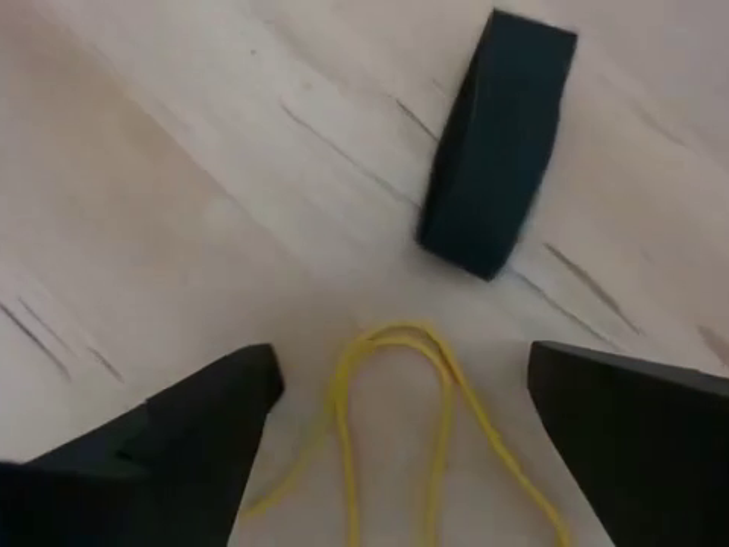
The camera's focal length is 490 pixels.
Could you estimate how far the small black block seen at column 500, row 145 is from the camera?
=> about 8.7 cm
Give me the depth of the point at column 711, row 246.
=> about 10.5 cm
From where this photo was taken, how far away is the point at column 488, row 474?
=> about 9.7 cm
Distance of the point at column 719, row 146 from camera < 20 cm?
=> yes
Compute the depth of the point at column 73, row 351 in camera coordinates.
=> about 9.1 cm
Depth of the point at column 199, row 315 from the viewer?
=> about 9.4 cm
Could you estimate how far the point at column 596, row 315 is from the camera?
=> about 10.1 cm
What is the Euclidean distance between the point at column 596, row 315 and the small black block seen at column 500, row 145?
=> about 4.1 cm
